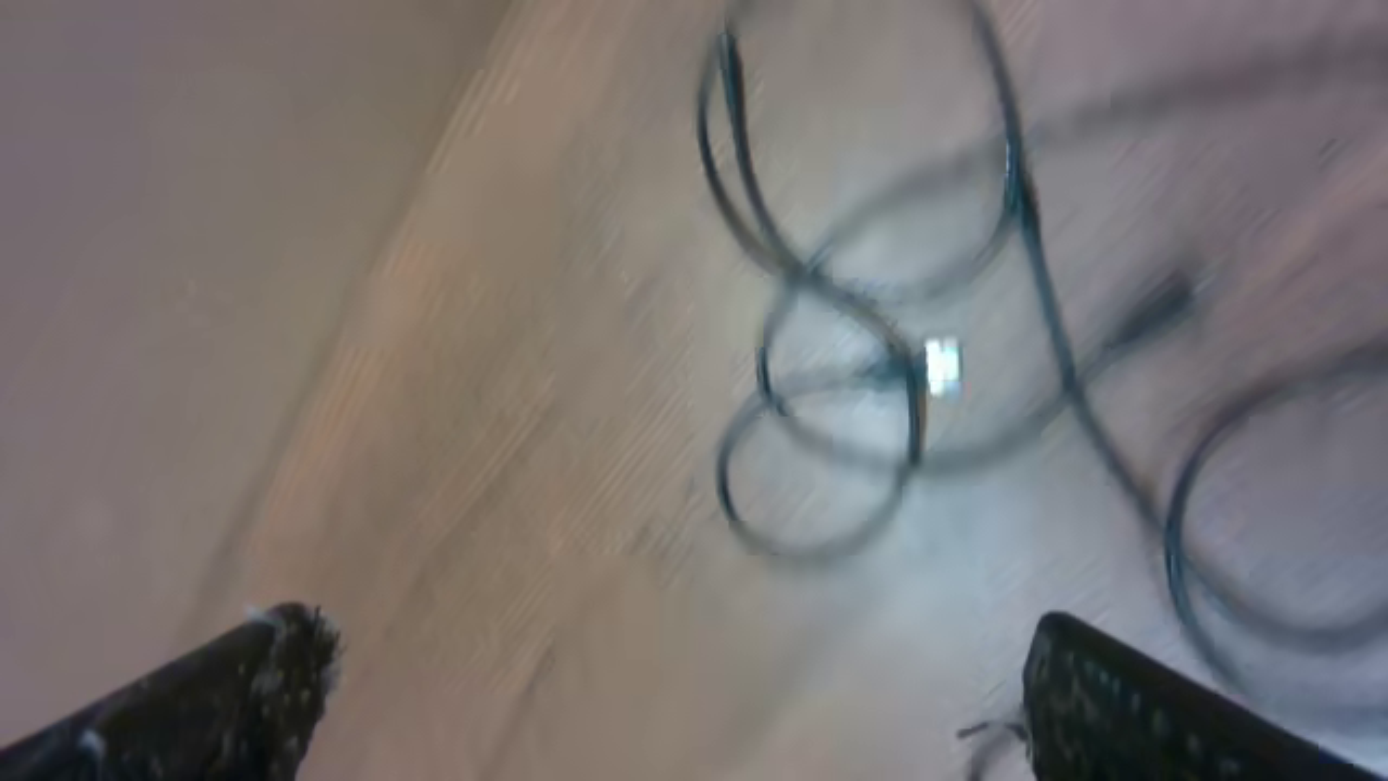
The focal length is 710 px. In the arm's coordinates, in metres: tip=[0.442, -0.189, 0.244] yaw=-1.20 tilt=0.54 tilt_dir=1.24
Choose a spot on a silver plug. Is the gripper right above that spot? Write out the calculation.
Silver plug: at (937, 367)
Spot straight below the gripper: (917, 420)
Gap right in the picture ≈ 0.008 m
Gap up in the picture ≈ 0.025 m
Picture right, in the arm's axes = (cos(yaw), sin(yaw)) = (cos(-1.20), sin(-1.20)) = (0.362, -0.932)
Picture up, in the arm's axes = (-sin(yaw), cos(yaw)) = (0.932, 0.362)
Move = gap right × picture right + gap up × picture up = 0.008 × (0.362, -0.932) + 0.025 × (0.932, 0.362) = (0.026, 0.002) m
Target = tip + move = (0.442, -0.189) + (0.026, 0.002) = (0.468, -0.187) m
Length of the move = √(0.026² + 0.002²) = 0.026 m
Lined up (within 0.02 m)? 0.026 ≥ 0.02, so no
